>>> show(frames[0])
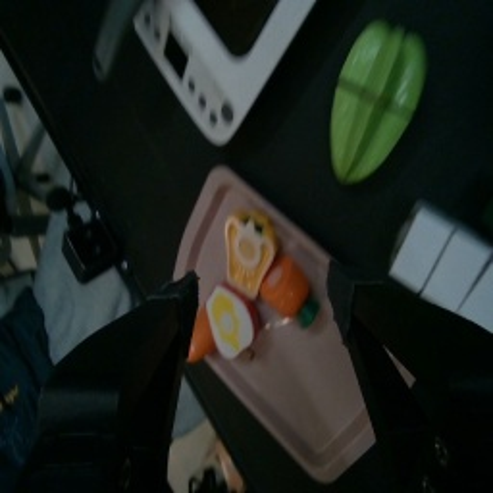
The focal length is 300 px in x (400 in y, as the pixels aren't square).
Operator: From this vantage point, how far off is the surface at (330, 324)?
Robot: Maybe 282 mm.
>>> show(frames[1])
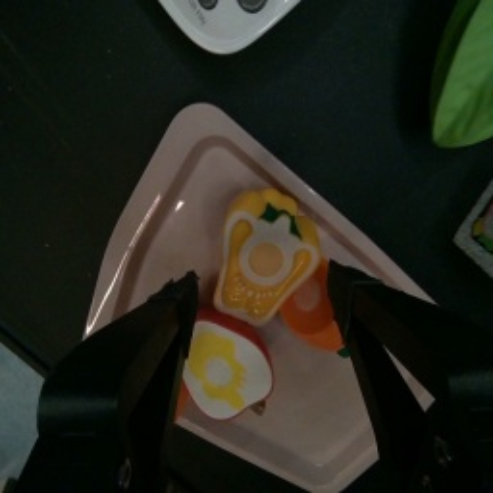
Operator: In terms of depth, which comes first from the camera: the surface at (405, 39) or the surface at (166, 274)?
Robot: Going with the surface at (405, 39).
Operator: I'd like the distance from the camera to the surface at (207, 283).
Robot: The surface at (207, 283) sits about 223 mm away.
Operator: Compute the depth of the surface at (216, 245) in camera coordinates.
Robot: Depth: 215 mm.
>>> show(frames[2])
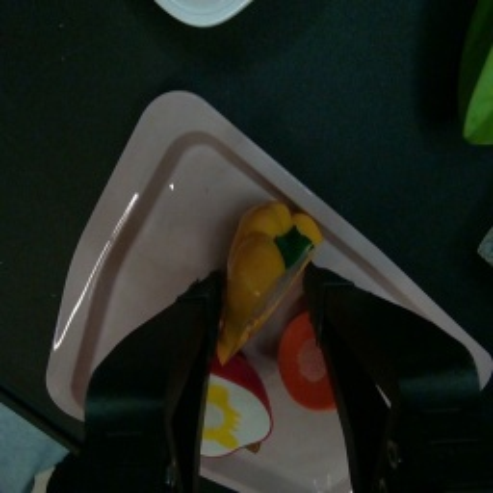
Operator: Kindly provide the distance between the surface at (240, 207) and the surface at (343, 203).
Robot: About 57 mm.
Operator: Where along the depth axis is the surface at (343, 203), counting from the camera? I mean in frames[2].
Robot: The camera is 165 mm from the surface at (343, 203).
